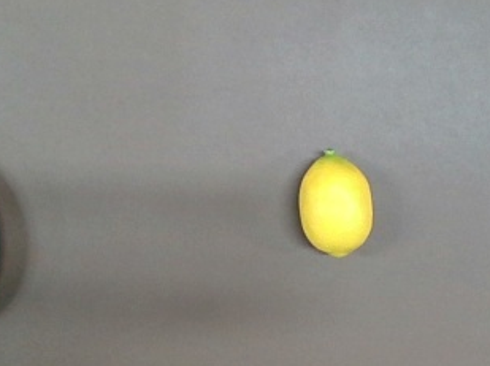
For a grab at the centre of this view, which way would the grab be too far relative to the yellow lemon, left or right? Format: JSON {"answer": "left"}
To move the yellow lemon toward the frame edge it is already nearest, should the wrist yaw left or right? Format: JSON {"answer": "left"}
